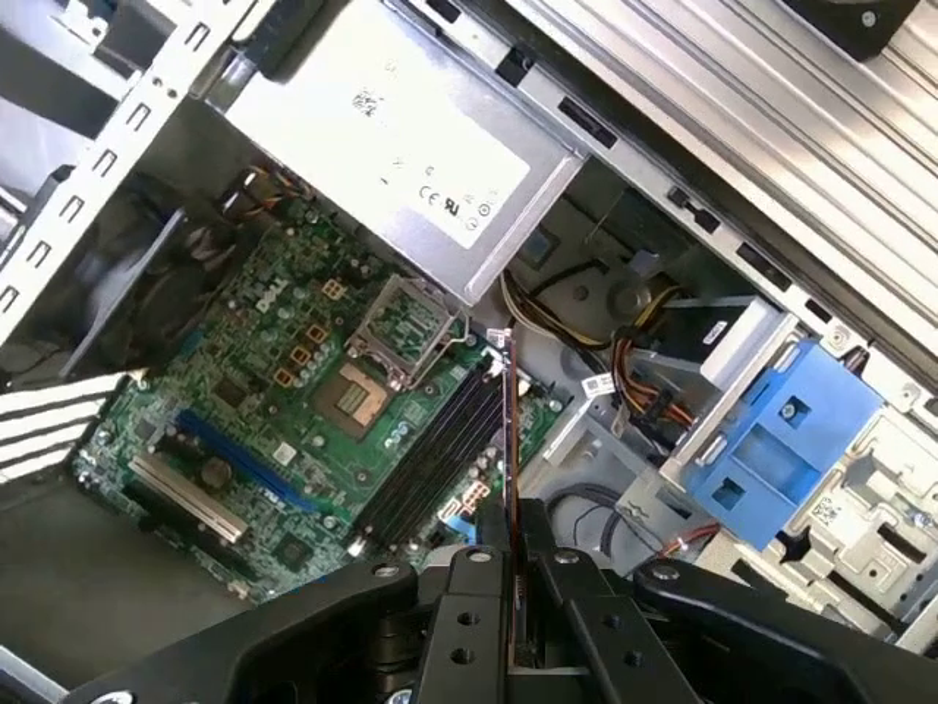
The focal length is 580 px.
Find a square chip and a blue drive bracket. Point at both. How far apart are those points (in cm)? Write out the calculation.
Square chip: at (290, 550), depth ~ 39.7 cm
Blue drive bracket: at (796, 421), depth ~ 23.9 cm
Gap in the image plane ~ 28.0 cm
Depth gap = 39.7 - 23.9 = 15.8 cm
Distance = sqrt(gap in the image plane**2 + depth gap**2) = sqrt(28.0**2 + 15.8**2) = 32.2 cm
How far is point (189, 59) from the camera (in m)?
0.22
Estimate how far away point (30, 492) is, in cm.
35.9
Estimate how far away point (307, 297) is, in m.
0.38
